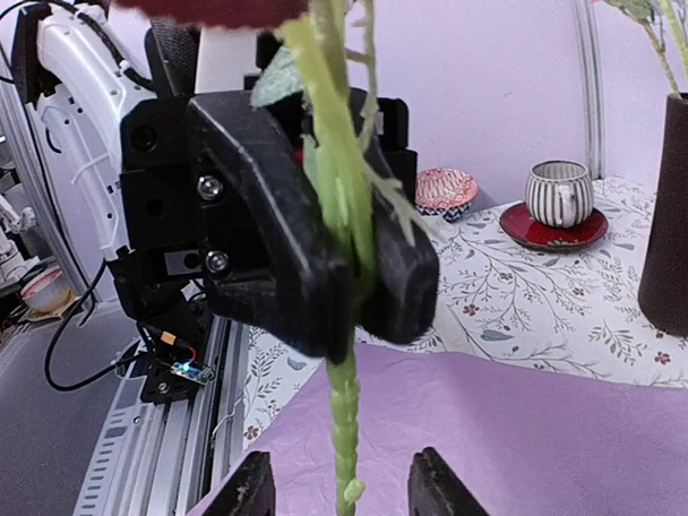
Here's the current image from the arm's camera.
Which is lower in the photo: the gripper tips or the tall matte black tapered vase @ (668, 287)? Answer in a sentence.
In the photo, the gripper tips appear lower than the tall matte black tapered vase @ (668, 287).
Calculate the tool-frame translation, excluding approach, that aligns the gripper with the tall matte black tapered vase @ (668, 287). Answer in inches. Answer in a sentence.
To line the gripper up with the tall matte black tapered vase @ (668, 287) in its own frame, it should move 11.8 inches to the right and 1.5 inches down.
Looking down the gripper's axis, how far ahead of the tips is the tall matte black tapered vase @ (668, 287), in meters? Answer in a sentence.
The forward distance from the fingertips along the approach axis to the tall matte black tapered vase @ (668, 287) is 0.163 meters.
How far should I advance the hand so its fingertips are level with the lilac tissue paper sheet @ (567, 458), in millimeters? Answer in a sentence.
For the fingertips to be even with the lilac tissue paper sheet @ (567, 458), the arm must advance 75 millimeters.
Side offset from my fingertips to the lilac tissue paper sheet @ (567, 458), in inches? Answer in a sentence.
Lining my fingers up with the lilac tissue paper sheet @ (567, 458) takes a sideways move of 6.4 inches to the right.
